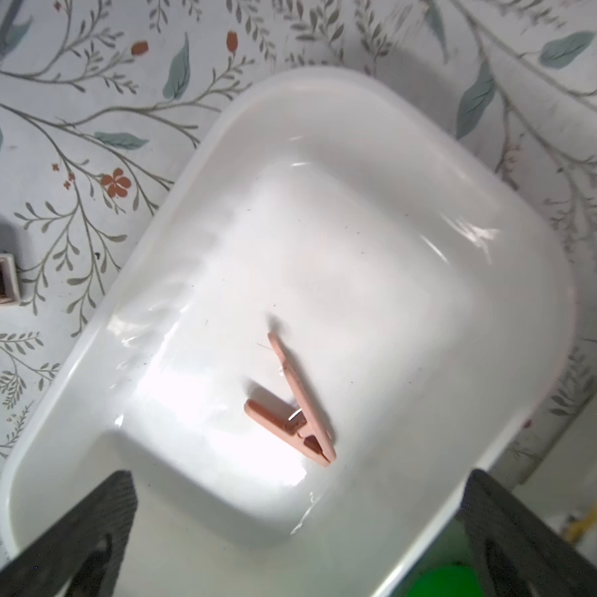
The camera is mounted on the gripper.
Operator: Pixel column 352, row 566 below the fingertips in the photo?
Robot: yes
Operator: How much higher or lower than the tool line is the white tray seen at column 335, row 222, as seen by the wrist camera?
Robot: up by 39 mm
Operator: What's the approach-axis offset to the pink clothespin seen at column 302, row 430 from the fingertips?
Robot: 74 mm
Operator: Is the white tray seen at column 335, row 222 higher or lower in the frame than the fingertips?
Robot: higher
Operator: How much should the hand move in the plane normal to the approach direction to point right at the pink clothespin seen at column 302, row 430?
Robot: right by 3 mm and down by 59 mm
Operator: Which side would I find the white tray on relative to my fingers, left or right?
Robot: right
